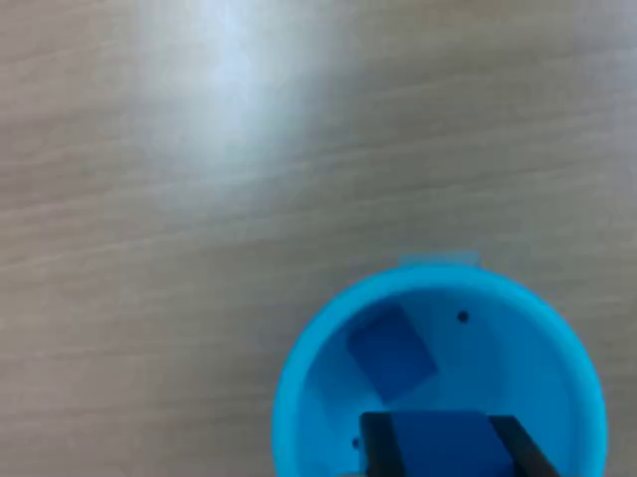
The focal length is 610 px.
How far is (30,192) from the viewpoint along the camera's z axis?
0.26 m

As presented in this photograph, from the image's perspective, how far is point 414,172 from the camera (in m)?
0.26

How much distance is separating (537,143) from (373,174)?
7.0 centimetres

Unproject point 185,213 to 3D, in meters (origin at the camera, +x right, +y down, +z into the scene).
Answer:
(-0.057, -0.012, 0.261)

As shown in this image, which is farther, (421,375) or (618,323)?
(618,323)

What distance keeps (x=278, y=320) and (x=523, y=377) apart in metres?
0.10

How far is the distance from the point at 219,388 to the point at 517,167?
15.7cm

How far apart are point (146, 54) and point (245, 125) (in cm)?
5.2

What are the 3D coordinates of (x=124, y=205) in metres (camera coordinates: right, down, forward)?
(-0.082, -0.015, 0.262)

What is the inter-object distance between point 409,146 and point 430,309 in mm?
69

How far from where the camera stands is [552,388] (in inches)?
8.19

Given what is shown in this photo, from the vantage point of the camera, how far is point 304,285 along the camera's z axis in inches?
10.22

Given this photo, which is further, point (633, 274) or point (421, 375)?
point (633, 274)

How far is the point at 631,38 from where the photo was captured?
0.839 feet

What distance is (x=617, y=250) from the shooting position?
256 millimetres

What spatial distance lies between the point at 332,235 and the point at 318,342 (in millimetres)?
83

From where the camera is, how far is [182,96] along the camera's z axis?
261 mm

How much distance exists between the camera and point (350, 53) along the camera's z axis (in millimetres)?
259

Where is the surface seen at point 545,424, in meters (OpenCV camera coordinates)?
(0.079, 0.064, 0.214)

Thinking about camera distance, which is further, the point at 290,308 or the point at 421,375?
the point at 290,308

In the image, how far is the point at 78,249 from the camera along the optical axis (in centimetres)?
26.2
